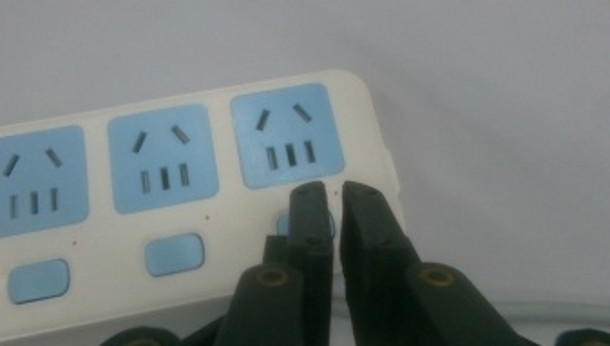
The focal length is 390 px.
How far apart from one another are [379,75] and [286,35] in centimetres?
4.6

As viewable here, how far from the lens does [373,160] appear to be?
13.4cm

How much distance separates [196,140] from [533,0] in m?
0.173

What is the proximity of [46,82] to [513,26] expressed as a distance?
8.37 inches

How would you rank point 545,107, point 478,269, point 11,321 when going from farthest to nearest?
point 545,107 > point 478,269 > point 11,321

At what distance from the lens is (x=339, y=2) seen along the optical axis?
188 millimetres

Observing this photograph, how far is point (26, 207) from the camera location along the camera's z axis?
123 millimetres

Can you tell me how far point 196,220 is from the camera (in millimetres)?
125

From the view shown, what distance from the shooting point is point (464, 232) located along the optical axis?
0.158m

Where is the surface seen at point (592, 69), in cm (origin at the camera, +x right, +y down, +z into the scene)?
(13.1, -4.7, 18.3)

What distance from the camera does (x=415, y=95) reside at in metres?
0.175

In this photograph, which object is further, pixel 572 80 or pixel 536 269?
pixel 572 80

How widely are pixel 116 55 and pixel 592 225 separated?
0.705ft

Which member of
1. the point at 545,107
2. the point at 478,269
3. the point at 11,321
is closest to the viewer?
the point at 11,321

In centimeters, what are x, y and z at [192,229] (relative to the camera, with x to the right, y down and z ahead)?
(-3.6, 1.8, 12.4)

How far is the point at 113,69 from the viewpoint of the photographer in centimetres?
17.2

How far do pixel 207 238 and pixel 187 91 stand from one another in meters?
0.076

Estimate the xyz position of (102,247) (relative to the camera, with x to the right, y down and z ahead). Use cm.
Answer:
(-6.4, 2.3, 12.1)

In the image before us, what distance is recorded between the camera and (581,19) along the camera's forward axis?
19.0 centimetres

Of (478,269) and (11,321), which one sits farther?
(478,269)

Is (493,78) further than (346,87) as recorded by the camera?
Yes

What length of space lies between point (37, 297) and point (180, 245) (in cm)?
4.5

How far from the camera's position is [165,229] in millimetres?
124
